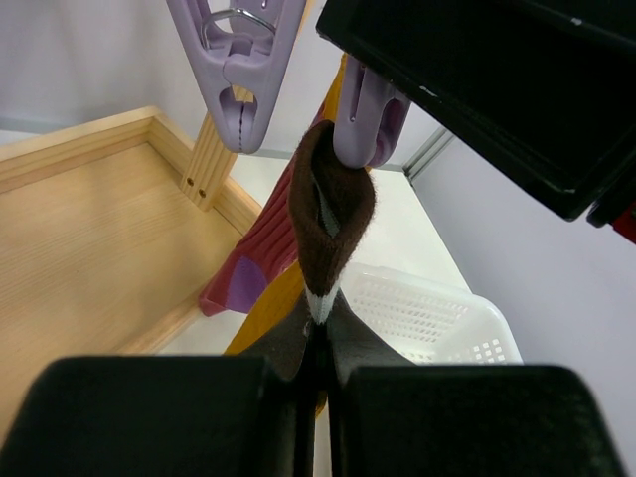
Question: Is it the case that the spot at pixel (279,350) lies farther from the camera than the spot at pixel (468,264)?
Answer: no

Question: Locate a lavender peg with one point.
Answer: (370,109)

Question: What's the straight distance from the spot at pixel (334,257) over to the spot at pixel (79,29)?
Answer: 46.3 centimetres

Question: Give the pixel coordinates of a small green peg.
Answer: no small green peg in this image

